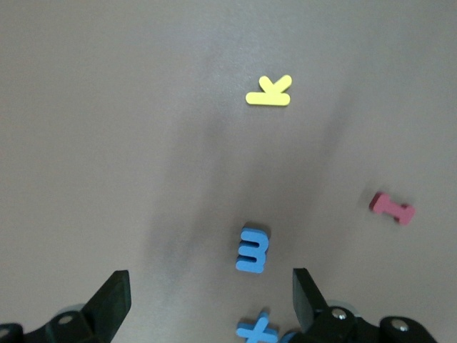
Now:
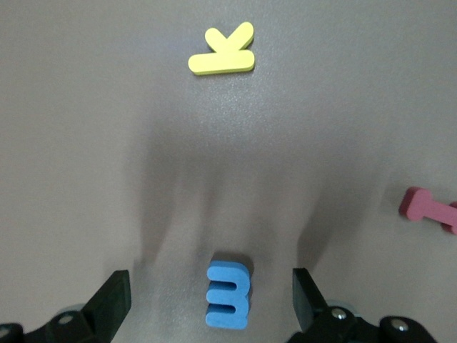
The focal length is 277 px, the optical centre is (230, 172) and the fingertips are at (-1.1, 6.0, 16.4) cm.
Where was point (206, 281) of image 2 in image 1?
[238, 240]
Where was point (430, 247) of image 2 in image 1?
[385, 231]
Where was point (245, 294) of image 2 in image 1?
[264, 251]
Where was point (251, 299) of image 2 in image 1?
[267, 254]
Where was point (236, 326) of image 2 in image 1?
[255, 271]
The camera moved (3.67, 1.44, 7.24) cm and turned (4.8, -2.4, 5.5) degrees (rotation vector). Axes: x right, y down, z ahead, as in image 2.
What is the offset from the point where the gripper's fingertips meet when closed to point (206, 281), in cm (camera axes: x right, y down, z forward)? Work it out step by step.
Same point in image 1: (238, 240)
Lens distortion: small
Corrected for the turn = (238, 240) rotated by (-4.8, 2.4, -5.5) degrees = (258, 264)
Disparity in x = 258 − 206 = 52 px
Pixels from centre = 258 − 230 = 28 px
Depth = (focal length × move right − pixels from centre × move ahead) ÷ disparity = (277 × 3.67 − 28 × 7.24) ÷ 52 = (1016.59 − 202.72) ÷ 52 = 813.87 ÷ 52 = 15.7 cm
Right of the camera = (x − centre x) × depth ÷ focal length = (206 − 230) × 15.7 ÷ 277 = -1.4 cm
Down from the camera = (y − centre y) × depth ÷ focal length = (281 − 172) × 15.7 ÷ 277 = 6.2 cm
Offset = (right, down, depth) − fingertips = (-1.4, 6.2, 15.7) − (-1.1, 6.0, 16.4) = (-0.3, 0.2, -0.7) cm
Would the fingertips close on that exact spot? yes
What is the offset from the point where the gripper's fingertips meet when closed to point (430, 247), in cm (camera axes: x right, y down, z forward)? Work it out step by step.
Same point in image 1: (385, 231)
Lens distortion: small
Corrected for the turn = (385, 231) rotated by (-4.8, 2.4, -5.5) degrees = (410, 241)
Disparity in x = 410 − 430 = -20 px
Pixels from centre = 410 − 230 = 180 px
Depth = (focal length × move right − pixels from centre × move ahead) ÷ disparity = (277 × 3.67 − 180 × 7.24) ÷ (-20) = (1016.59 − 1303.2) ÷ (-20) = -286.61 ÷ (-20) = 14.3 cm
Right of the camera = (x − centre x) × depth ÷ focal length = (430 − 230) × 14.3 ÷ 277 = 10.3 cm
Down from the camera = (y − centre y) × depth ÷ focal length = (247 − 172) × 14.3 ÷ 277 = 3.9 cm
Offset = (right, down, depth) − fingertips = (10.3, 3.9, 14.3) − (-1.1, 6.0, 16.4) = (11.4, -2.1, -2.1) cm
Would the fingertips close on that exact spot? no
